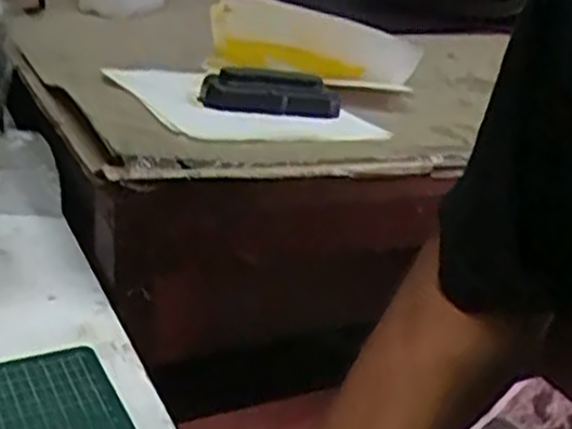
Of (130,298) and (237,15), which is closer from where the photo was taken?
(130,298)

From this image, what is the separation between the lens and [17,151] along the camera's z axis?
650 millimetres

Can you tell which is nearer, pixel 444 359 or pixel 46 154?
pixel 444 359

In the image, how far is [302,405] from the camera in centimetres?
107.1

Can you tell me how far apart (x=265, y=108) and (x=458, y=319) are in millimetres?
280

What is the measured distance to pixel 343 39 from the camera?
0.804 metres

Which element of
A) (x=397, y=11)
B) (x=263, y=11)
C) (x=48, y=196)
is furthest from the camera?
(x=397, y=11)

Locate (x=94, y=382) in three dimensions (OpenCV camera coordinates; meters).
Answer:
(-0.105, 0.092, 0.449)

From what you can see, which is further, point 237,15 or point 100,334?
point 237,15

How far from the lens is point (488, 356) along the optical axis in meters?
0.405

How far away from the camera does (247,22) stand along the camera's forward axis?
717 millimetres

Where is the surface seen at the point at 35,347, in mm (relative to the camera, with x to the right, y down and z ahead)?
(-146, 77, 478)

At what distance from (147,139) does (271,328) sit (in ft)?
1.879

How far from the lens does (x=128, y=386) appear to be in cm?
45.3

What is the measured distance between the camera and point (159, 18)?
986 mm

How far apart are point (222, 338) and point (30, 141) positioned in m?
0.421

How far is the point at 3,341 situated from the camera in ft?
1.562

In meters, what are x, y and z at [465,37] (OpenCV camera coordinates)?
(0.209, -0.206, 0.944)

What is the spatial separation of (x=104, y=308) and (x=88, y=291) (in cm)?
2.5

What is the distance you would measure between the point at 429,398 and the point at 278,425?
0.701 metres

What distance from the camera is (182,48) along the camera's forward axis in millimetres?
934

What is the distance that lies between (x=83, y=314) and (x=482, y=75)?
0.617 m

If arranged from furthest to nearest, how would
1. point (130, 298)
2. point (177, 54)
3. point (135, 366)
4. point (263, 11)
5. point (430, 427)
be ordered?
point (177, 54) → point (263, 11) → point (130, 298) → point (135, 366) → point (430, 427)
